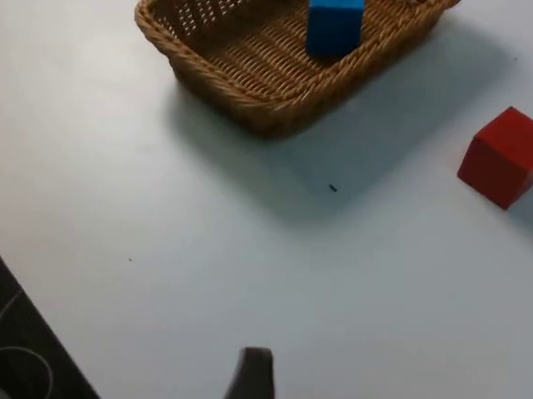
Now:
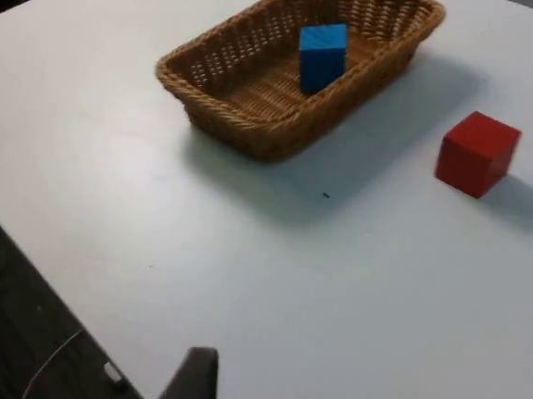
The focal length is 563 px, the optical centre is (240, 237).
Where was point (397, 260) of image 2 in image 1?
[409, 278]
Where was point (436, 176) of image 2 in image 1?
[459, 176]
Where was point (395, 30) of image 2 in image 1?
out of view
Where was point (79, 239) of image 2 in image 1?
[39, 219]
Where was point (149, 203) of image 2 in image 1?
[125, 179]
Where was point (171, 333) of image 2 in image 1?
[145, 350]
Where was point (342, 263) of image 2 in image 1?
[346, 276]
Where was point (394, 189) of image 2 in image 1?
[409, 187]
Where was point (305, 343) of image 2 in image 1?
[301, 375]
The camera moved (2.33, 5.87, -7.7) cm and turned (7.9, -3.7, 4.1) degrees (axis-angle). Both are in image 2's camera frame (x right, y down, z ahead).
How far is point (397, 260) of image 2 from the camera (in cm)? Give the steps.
Same point in image 1: (409, 278)
Lens distortion: small
Corrected for the turn = (409, 278) rotated by (-7.9, 3.7, -4.1) degrees = (459, 345)
Parallax in y = 345 - 260 = 85 px
Pixels from centre = 345 - 237 = 108 px
Depth = (focal length * move down - pixels from centre * move ahead) / parallax = (563 * 5.87 - 108 * (-7.7)) / 85 = (3304.81 - (-831.6)) / 85 = 4136.41 / 85 = 48.7 cm
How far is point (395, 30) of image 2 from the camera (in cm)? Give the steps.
Same point in image 1: out of view, so can't triangulate
Estimated depth: about 68.6 cm
